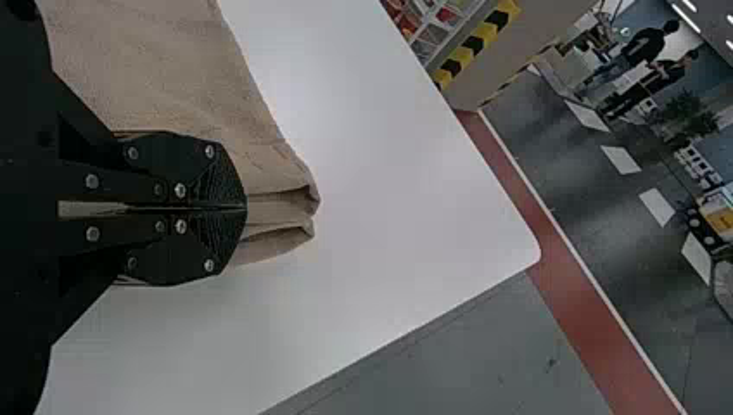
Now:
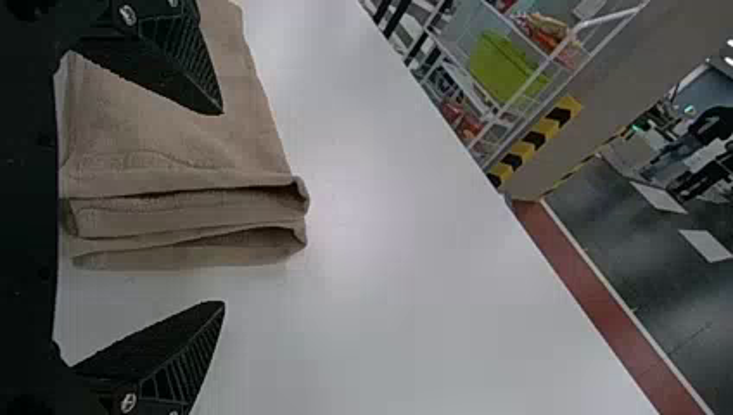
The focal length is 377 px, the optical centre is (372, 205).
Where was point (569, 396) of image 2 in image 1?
[449, 194]
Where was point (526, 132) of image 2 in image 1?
[465, 36]
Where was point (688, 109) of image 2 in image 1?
[624, 31]
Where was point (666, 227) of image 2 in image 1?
[590, 143]
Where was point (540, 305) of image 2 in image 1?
[436, 135]
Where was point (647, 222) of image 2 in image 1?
[574, 138]
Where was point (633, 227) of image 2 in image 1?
[561, 141]
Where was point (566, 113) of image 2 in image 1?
[504, 16]
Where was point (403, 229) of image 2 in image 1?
[312, 55]
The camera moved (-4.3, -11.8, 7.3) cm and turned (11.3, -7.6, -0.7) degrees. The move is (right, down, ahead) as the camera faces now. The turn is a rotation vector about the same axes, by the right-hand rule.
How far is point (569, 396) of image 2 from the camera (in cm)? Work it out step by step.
Match in image 1: (449, 194)
Lens distortion: small
Without the rotation = (449, 194) rotated by (-11.3, 7.6, 0.7) degrees = (504, 271)
Shift in y = 271 - 396 = -125 px
Pixels from centre = 271 - 205 = 66 px
Depth = (focal length * move down - pixels from centre * move ahead) / shift = (377 * (-11.8) - 66 * 7.3) / (-125) = (-4448.6 - 481.8) / (-125) = -4930.4 / (-125) = 39.4 cm
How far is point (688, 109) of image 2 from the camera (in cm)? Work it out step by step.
Match in image 1: (624, 31)
Lens distortion: small
Without the rotation = (624, 31) rotated by (-11.3, 7.6, 0.7) degrees = (684, 105)
Shift in x = 684 - 688 = -4 px, too small to triangulate
Depth by eye ~ 798.4 cm
